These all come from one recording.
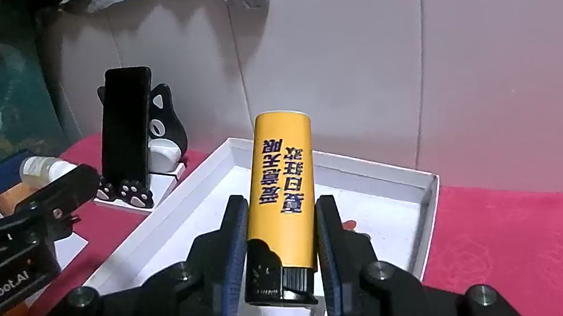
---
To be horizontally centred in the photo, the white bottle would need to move right.
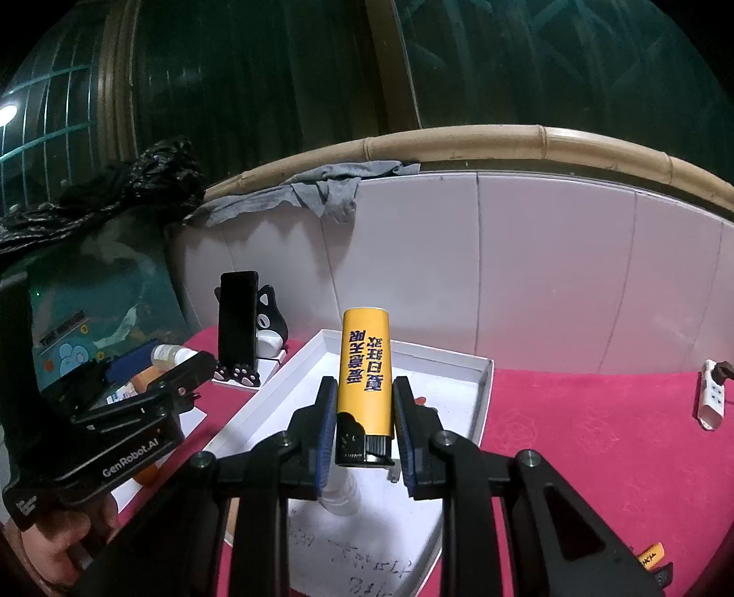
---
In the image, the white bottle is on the left.
